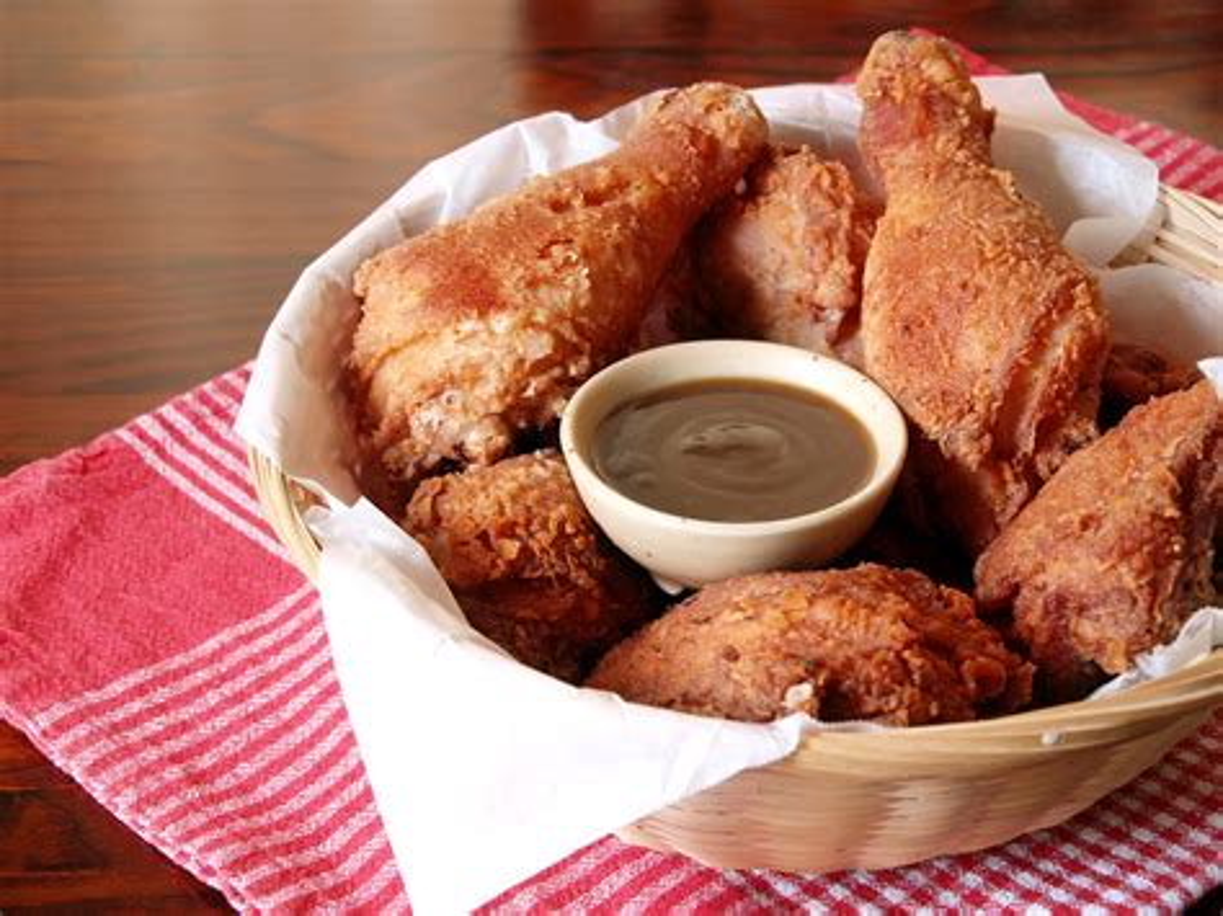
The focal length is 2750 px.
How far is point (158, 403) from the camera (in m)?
0.746
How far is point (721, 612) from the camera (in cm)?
56.3
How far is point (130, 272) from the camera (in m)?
0.815
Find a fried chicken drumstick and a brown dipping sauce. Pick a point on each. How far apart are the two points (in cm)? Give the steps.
Fried chicken drumstick: at (971, 298), depth: about 61.3 cm
Brown dipping sauce: at (734, 450), depth: about 62.1 cm
Difference across the image: about 6.2 cm
Depth difference = 62.1 - 61.3 = 0.8 cm
Distance = sqrt(difference across the image^2 + depth difference^2) = sqrt(6.2^2 + 0.8^2) = 6.3 cm
